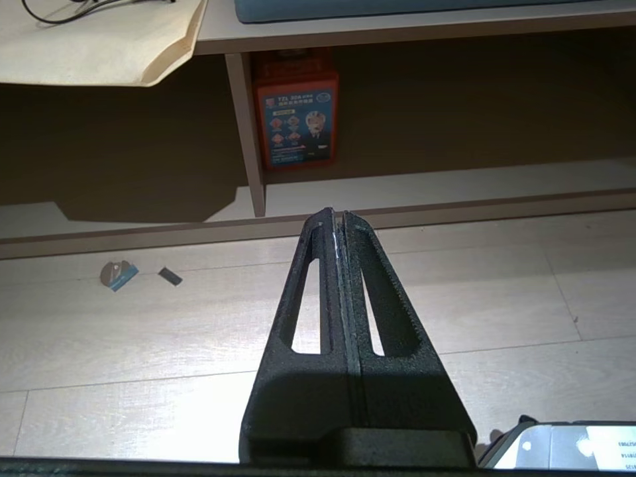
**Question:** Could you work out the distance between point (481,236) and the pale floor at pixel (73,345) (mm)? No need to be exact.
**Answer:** Roughly 764mm

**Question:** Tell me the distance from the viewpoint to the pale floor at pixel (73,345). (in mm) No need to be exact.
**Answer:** Roughly 712mm

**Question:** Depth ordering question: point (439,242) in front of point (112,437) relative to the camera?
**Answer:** No

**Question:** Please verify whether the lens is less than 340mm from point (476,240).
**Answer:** No

